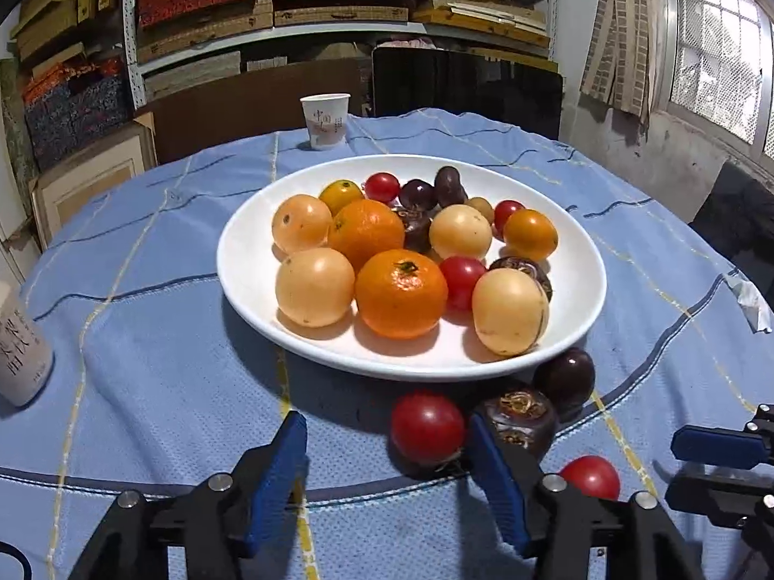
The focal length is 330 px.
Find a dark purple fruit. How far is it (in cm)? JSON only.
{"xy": [417, 195], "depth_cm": 24.6}
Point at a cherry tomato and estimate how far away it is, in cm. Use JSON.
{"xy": [461, 273], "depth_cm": 16.7}
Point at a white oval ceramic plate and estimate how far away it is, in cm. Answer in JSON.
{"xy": [450, 353], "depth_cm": 16.3}
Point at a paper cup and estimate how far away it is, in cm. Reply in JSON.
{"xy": [324, 110], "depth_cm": 38.2}
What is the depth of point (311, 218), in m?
0.196
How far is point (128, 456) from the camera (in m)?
0.124
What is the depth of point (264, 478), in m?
0.079
